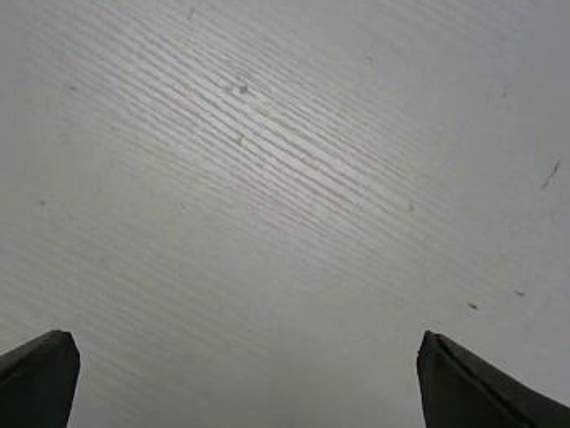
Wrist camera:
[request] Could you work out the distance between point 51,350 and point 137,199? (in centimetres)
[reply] 15.8 centimetres
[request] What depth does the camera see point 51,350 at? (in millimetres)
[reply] 130 millimetres
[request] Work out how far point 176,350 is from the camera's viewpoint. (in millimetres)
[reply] 279 millimetres
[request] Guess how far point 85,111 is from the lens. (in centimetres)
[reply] 28.6 centimetres
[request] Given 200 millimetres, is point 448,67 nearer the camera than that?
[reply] Nope
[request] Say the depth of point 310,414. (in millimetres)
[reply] 279 millimetres
